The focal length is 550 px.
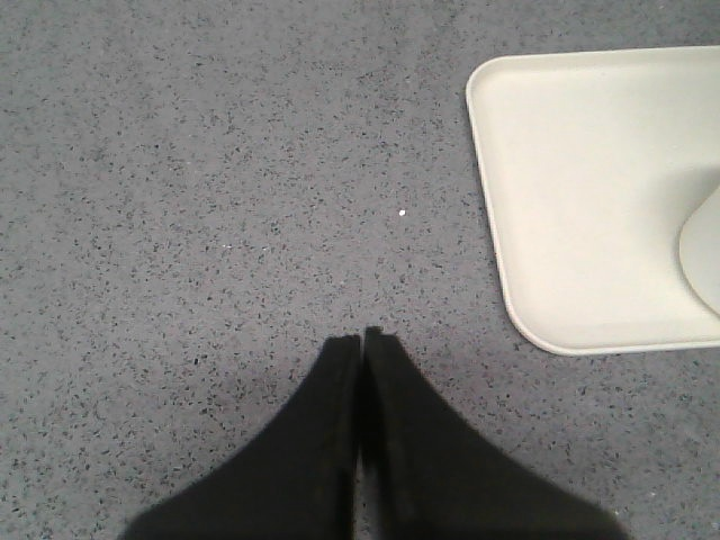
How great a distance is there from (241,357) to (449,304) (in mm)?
125

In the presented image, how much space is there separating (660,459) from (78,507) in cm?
30.0

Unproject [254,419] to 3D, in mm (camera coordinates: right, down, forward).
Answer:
(-57, 94, 300)

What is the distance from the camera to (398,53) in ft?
1.40

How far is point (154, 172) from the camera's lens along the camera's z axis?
0.38 metres

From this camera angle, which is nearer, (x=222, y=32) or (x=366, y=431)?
(x=366, y=431)

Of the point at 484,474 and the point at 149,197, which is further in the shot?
the point at 149,197

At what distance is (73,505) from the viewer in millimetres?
281

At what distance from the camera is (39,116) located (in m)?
0.40

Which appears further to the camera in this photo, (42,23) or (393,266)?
(42,23)

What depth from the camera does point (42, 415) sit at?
30.2cm

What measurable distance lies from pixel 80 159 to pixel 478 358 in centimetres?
29.4

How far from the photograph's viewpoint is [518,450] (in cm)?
29.2

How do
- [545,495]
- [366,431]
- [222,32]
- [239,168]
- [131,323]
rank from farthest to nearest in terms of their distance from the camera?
[222,32]
[239,168]
[131,323]
[366,431]
[545,495]

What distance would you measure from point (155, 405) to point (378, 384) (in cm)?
24.4

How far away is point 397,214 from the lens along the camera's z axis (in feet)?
1.18

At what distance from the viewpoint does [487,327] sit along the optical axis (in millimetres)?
323

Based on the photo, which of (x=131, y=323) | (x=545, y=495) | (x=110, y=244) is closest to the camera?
(x=545, y=495)

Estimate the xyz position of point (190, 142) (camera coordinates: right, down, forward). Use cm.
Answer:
(-11.9, -7.2, 38.7)

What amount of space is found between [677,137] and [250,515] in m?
0.41

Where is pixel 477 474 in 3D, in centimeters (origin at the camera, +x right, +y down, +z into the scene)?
(1.5, 2.9, 6.9)

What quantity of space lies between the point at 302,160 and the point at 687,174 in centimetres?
25.8

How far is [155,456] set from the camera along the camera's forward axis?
0.958 ft
